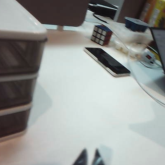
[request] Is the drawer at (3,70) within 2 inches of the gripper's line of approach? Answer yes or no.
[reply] No
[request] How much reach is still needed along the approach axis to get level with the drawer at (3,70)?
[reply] 4.5 inches
